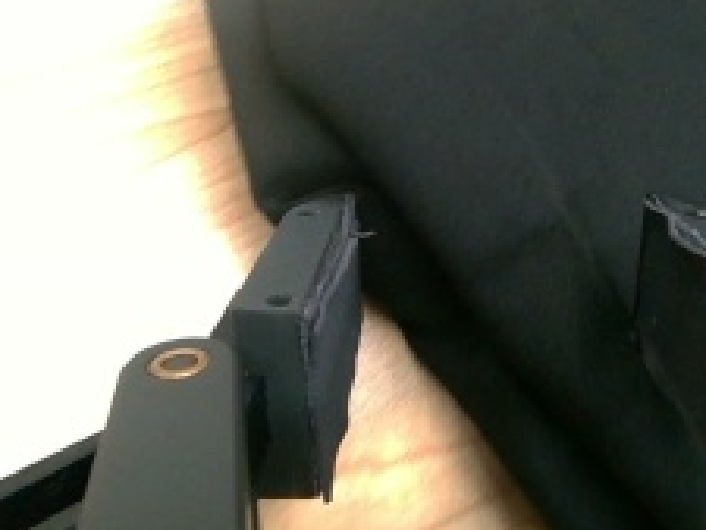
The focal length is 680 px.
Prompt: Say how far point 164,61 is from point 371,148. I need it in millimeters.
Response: 47

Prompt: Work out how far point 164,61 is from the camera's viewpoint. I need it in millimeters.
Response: 125

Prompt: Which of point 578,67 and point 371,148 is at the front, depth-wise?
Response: point 371,148

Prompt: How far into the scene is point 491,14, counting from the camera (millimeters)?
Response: 124

